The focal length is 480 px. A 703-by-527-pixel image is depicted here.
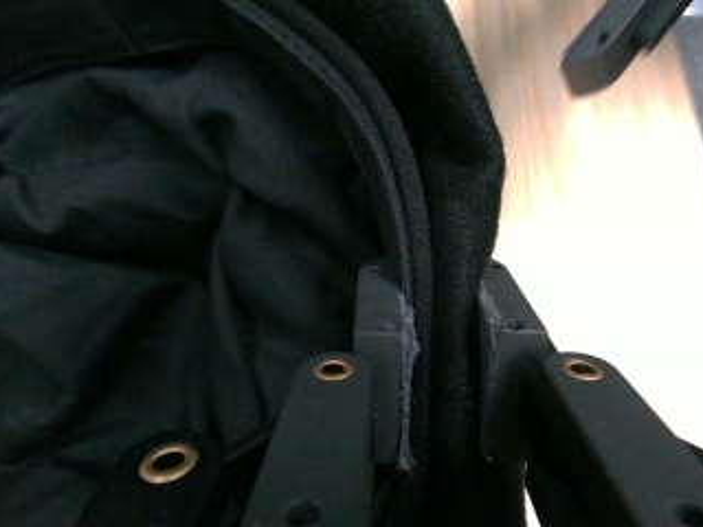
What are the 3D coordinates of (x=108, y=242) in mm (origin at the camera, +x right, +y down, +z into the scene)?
(-71, -6, 146)

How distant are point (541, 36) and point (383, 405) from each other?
8.95 inches

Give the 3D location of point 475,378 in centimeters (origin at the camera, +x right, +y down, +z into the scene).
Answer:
(2.3, 2.1, 8.5)

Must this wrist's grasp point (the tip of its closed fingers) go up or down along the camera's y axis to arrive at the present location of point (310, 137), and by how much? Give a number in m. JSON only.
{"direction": "up", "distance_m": 0.041}

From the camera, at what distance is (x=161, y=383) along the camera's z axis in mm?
149

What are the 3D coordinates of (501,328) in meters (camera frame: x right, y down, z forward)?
(0.024, 0.011, 0.076)

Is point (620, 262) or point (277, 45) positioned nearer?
point (277, 45)

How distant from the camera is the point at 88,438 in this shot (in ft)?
0.466

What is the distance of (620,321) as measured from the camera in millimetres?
178

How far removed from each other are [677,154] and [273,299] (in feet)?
0.626

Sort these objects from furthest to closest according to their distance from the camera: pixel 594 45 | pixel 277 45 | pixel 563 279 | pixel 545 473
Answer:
pixel 563 279 → pixel 594 45 → pixel 277 45 → pixel 545 473

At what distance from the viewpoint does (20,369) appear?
0.138 m

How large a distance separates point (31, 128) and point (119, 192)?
32 mm

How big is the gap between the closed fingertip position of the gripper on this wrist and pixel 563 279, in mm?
99

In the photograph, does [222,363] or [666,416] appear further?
[666,416]

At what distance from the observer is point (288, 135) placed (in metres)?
0.127

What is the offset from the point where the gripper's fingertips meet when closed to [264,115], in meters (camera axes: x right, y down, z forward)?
(-0.040, -0.046, 0.013)

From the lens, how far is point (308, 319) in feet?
0.450

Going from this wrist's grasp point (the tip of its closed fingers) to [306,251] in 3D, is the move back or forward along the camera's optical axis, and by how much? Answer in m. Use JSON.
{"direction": "forward", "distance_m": 0.031}

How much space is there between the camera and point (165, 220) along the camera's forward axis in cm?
14.8

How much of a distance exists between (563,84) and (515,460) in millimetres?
200

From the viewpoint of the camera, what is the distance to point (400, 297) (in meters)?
0.086

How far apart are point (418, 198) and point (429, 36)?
0.028 m

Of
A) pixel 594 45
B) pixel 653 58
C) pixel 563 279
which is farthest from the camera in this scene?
pixel 653 58

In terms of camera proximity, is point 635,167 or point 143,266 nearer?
point 143,266

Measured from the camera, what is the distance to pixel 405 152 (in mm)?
87
